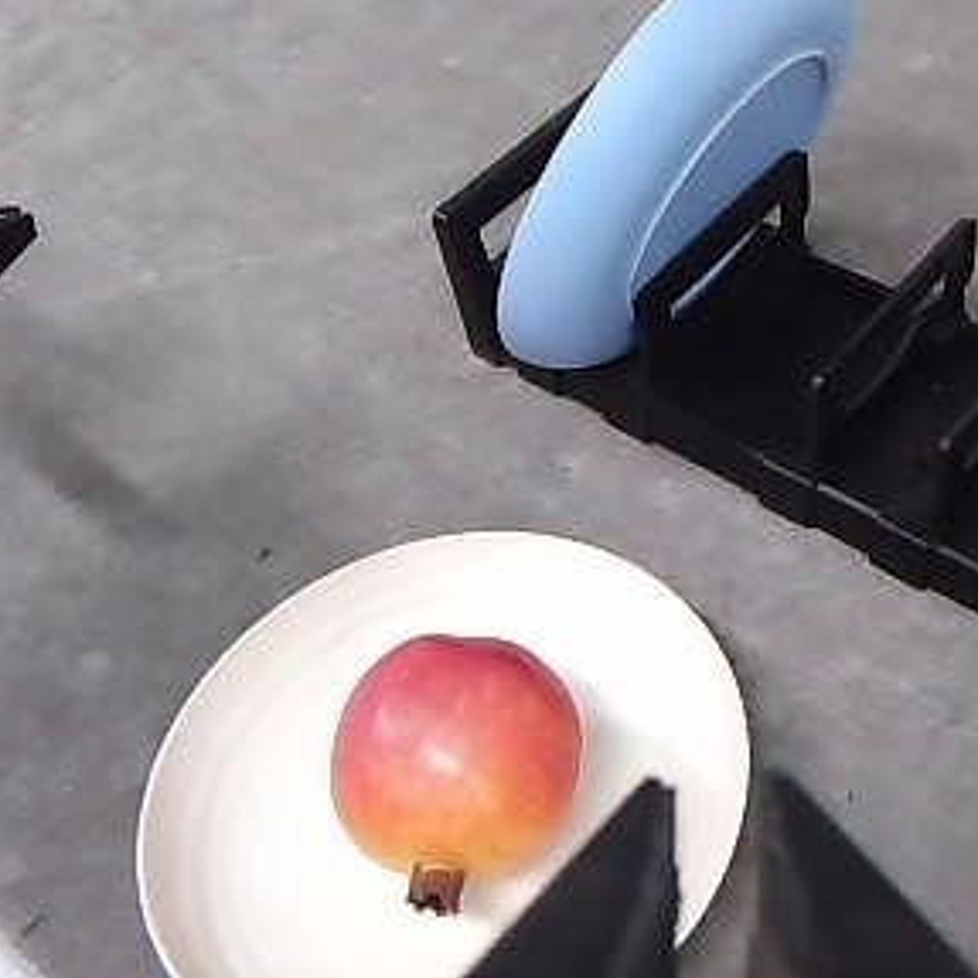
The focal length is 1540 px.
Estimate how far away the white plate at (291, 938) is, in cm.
49.1
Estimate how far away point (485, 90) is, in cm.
78.7
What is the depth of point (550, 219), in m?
0.506
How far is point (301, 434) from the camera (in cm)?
64.4
